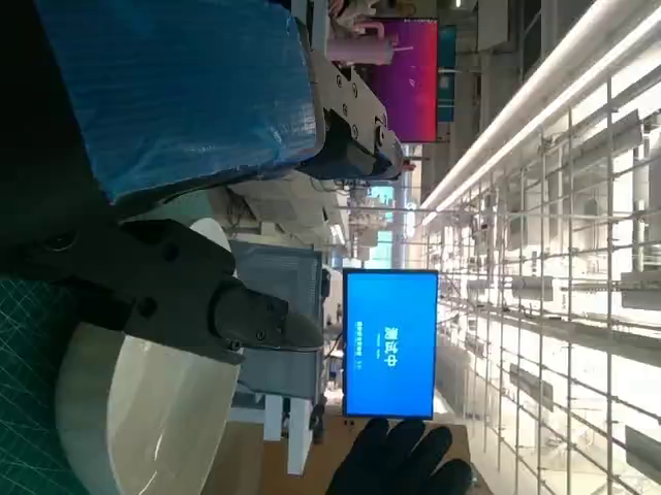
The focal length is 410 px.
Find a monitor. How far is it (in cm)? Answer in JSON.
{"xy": [388, 324], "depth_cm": 165.5}
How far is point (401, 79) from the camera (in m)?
1.913
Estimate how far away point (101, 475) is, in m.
0.229
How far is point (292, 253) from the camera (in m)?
1.248
